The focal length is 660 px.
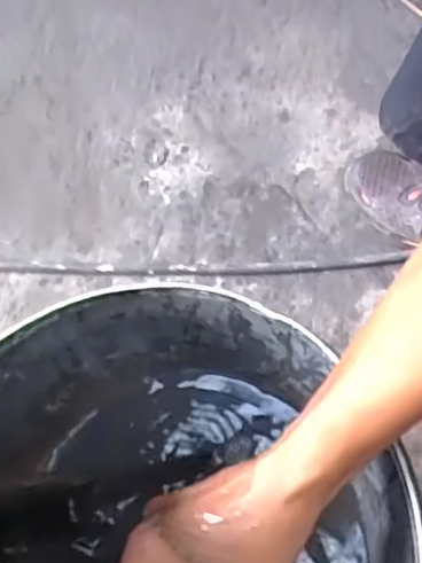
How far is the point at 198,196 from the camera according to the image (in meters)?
0.878

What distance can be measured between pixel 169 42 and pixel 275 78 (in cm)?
17.5

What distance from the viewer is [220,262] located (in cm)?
82.2

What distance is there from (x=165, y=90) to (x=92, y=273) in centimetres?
29.3

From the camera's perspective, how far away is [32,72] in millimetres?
972

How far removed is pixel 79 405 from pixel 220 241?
1.138 feet

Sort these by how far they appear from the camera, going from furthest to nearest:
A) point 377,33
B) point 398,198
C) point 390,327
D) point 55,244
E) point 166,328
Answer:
point 377,33 → point 55,244 → point 398,198 → point 166,328 → point 390,327

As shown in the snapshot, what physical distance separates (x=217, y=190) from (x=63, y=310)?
1.556 ft

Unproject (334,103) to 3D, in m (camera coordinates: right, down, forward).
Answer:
(0.177, -0.256, 0.917)

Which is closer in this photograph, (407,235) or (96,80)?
(407,235)

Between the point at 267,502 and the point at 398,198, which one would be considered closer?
the point at 267,502

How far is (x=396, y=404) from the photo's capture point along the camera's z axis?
1.057 feet

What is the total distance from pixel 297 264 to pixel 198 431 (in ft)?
1.023

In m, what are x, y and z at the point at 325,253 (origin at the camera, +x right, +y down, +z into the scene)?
(0.143, -0.035, 0.817)

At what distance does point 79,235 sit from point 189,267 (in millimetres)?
152

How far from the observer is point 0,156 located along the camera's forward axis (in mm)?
926

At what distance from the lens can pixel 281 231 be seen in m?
0.840

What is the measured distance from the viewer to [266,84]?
93.0 centimetres

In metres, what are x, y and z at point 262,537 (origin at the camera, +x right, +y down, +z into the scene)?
(0.028, 0.132, 0.361)

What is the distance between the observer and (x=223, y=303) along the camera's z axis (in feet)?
1.438

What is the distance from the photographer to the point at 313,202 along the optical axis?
2.801ft

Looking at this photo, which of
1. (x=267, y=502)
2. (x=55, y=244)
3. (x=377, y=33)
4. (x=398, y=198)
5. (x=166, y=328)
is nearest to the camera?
(x=267, y=502)

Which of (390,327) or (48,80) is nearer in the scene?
(390,327)
